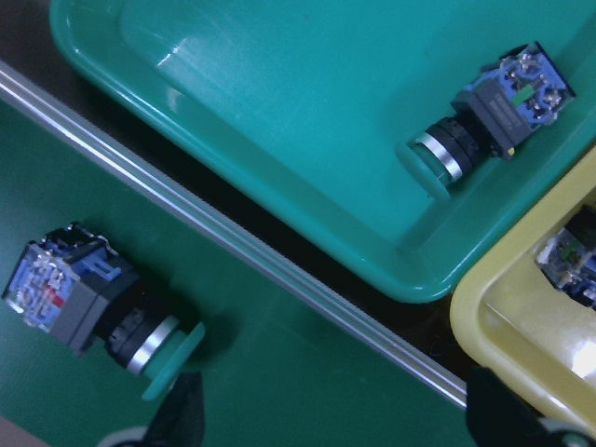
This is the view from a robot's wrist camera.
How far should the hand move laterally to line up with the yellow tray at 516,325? That's 4.6 inches to the right.
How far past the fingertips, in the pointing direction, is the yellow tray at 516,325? Looks like 3.9 inches.
